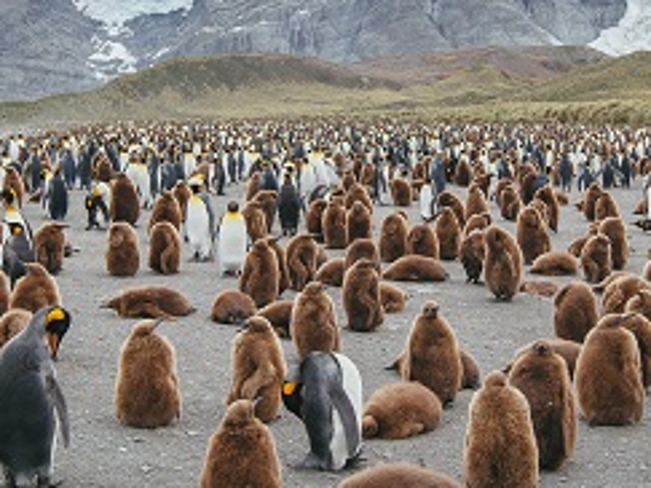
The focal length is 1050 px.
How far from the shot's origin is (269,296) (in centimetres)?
1162

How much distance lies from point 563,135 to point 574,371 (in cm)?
4452

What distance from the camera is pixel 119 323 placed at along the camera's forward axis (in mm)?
11105

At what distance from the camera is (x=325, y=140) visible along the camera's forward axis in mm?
49066

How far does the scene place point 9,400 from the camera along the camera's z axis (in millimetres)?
6002

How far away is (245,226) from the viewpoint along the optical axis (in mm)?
14519

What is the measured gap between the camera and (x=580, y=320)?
9664 mm

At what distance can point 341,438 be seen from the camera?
21.6 feet

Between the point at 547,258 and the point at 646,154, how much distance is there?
25.4m

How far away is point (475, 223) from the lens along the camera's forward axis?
16.0m

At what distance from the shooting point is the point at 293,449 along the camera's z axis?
7195 mm

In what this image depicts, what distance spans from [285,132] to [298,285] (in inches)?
1879

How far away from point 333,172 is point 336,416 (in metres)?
24.1

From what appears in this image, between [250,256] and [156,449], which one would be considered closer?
[156,449]

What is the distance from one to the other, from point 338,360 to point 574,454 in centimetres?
175

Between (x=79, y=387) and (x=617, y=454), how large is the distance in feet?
13.7

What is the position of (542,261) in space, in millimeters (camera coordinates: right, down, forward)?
(2941, 229, 14261)

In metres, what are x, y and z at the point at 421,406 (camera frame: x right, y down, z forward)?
(0.68, 1.14, 7.47)

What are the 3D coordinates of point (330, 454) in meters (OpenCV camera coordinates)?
(0.03, 1.30, 6.61)

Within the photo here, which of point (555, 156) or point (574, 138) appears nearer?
point (555, 156)

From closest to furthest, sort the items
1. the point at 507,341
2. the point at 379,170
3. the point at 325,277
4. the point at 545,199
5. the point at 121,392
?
the point at 121,392
the point at 507,341
the point at 325,277
the point at 545,199
the point at 379,170

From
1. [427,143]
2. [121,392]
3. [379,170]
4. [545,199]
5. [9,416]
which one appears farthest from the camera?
[427,143]

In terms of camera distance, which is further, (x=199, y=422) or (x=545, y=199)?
(x=545, y=199)
